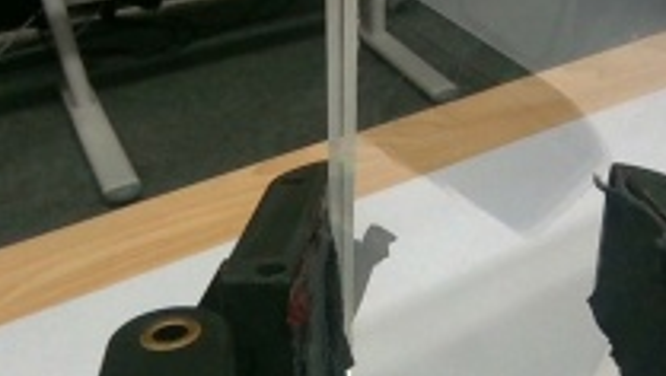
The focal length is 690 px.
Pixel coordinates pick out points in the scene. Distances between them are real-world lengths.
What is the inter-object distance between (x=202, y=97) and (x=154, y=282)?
147.3 cm

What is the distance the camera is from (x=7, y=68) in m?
1.86

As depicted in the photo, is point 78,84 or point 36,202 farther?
point 78,84

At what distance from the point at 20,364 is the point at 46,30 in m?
1.83

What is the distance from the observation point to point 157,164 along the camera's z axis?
4.958 feet

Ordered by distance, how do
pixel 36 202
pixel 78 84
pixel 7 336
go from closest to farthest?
1. pixel 7 336
2. pixel 36 202
3. pixel 78 84

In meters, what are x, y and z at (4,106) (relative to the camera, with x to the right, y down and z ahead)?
(-0.763, -0.190, 1.720)

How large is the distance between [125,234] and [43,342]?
8.4 centimetres

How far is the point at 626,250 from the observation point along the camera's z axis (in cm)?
9.2

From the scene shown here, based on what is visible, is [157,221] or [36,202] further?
[36,202]

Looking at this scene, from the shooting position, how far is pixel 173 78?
1810 mm

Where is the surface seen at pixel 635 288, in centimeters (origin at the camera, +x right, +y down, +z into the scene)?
(4.1, 1.3, 8.8)

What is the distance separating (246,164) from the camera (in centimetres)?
150.3

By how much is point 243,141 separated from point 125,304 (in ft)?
4.25

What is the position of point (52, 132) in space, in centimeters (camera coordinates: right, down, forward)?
(-61.7, -12.3, 161.9)

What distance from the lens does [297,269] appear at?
0.08m

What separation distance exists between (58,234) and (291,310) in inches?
11.99

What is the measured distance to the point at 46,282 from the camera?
32.5cm

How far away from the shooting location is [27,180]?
1.48m

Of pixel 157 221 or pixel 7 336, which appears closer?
pixel 7 336

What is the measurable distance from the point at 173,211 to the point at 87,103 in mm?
1364

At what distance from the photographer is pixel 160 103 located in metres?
1.71

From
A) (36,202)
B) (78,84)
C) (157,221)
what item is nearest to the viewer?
(157,221)
